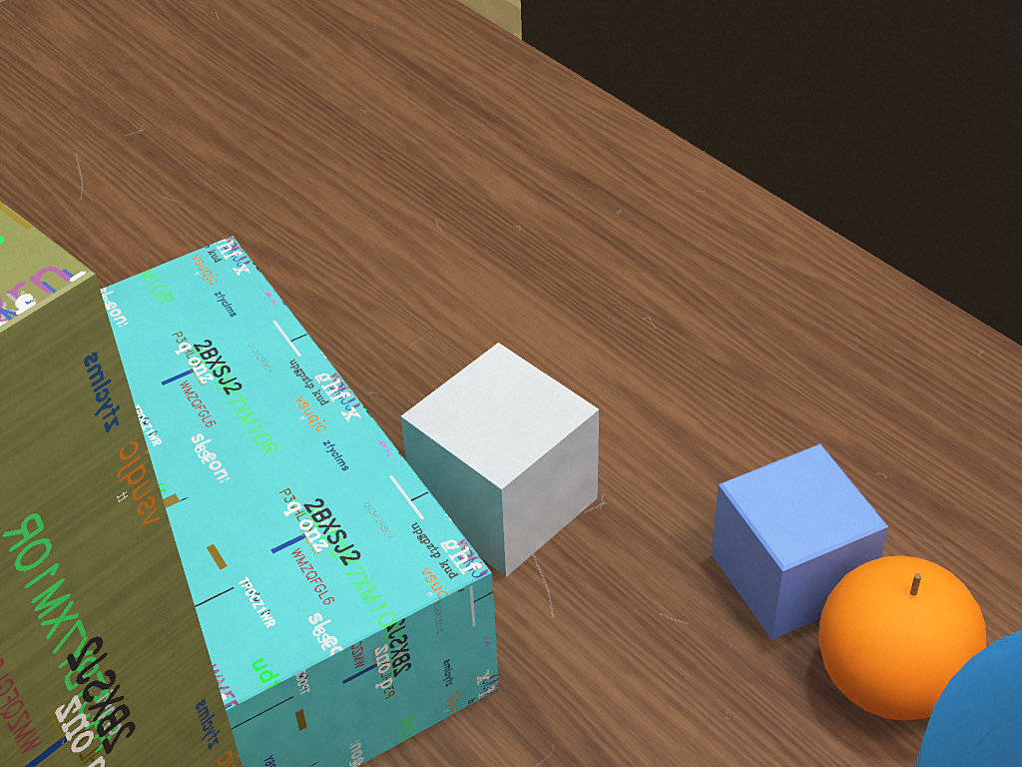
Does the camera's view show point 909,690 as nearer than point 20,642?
No

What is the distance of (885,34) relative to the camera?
1.002 m

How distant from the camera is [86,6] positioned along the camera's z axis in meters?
0.939

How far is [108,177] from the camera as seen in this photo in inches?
32.55

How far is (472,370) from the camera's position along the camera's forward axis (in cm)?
64.5

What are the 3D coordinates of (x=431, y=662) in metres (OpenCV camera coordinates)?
(-0.029, 0.100, 0.566)

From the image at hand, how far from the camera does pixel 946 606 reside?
0.560 m

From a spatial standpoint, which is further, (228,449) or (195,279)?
(195,279)

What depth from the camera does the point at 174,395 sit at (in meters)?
0.612

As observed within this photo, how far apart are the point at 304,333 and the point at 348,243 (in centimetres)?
15.9

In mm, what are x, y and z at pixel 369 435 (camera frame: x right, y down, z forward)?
(-53, 20, 595)

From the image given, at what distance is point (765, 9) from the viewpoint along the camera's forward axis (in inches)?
42.28

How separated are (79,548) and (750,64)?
82.9 centimetres

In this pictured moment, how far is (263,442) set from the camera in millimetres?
594

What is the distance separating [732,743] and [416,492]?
0.150 meters

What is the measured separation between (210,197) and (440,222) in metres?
0.122

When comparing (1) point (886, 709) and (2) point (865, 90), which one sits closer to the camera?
(1) point (886, 709)
